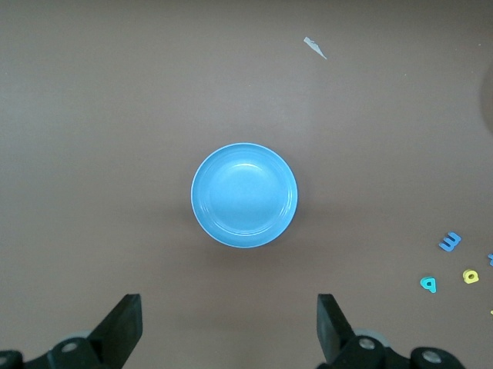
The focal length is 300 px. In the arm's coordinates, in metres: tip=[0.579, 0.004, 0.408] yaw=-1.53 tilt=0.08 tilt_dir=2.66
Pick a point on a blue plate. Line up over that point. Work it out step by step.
Blue plate: at (243, 184)
Spot straight below the gripper: (251, 187)
Error right in the image ~ -0.016 m
Error up in the image ~ 0.005 m
Image right, in the arm's axes = (cos(yaw), sin(yaw)) = (cos(-1.53), sin(-1.53)) = (0.041, -0.999)
Image up, in the arm's axes = (-sin(yaw), cos(yaw)) = (0.999, 0.041)
Move = error right * image right + error up * image up = -0.016 * (0.041, -0.999) + 0.005 * (0.999, 0.041) = (0.004, 0.016) m
New position = tip + move = (0.579, 0.004) + (0.004, 0.016) = (0.583, 0.020) m
Distance to move = sqrt(0.004**2 + 0.016**2) = 0.016 m
Lined up to begin with (within 0.02 m)? 0.016 < 0.02, so yes
